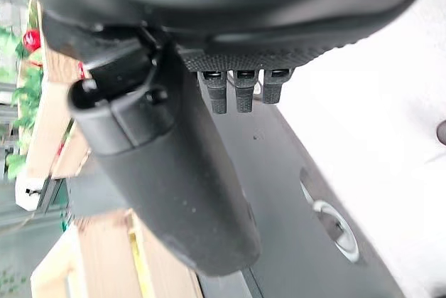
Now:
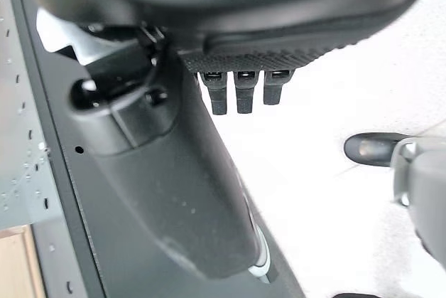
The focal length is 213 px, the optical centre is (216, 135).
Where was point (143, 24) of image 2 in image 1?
on the gripper
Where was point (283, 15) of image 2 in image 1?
on the gripper
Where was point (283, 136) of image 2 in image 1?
[359, 114]
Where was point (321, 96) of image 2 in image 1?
[402, 70]
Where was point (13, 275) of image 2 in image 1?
hidden
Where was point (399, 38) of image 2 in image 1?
out of view
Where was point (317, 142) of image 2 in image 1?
[400, 118]
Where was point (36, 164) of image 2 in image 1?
hidden
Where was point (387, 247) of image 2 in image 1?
out of view
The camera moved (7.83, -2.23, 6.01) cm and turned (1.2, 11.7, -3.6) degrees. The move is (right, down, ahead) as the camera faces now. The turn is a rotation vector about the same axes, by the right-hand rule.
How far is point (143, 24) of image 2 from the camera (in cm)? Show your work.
In image 1: it moves with the camera, so can't triangulate
Depth by eye: about 4.9 cm
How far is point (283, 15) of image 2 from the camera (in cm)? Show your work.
In image 1: it moves with the camera, so can't triangulate
Depth by eye: about 4.7 cm
